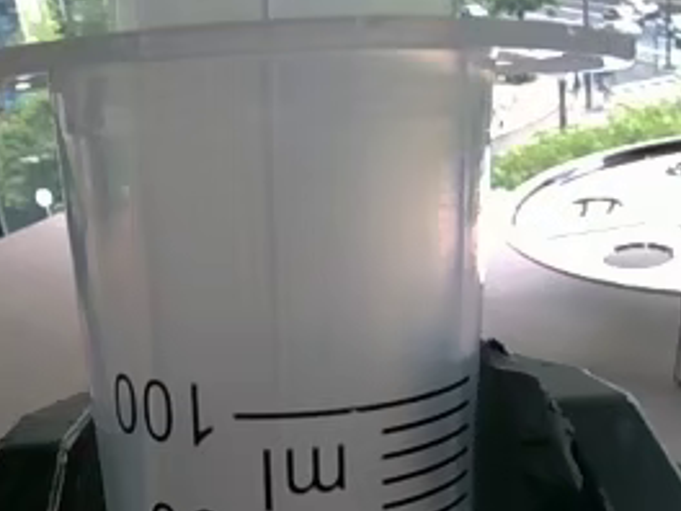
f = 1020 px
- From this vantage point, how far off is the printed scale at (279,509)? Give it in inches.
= 3.0
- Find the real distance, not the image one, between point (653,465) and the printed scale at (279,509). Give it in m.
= 0.027
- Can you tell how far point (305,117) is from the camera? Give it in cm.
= 7.4
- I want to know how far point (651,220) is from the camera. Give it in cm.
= 47.4
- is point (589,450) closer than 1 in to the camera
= No.
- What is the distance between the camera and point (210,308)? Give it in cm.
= 7.6
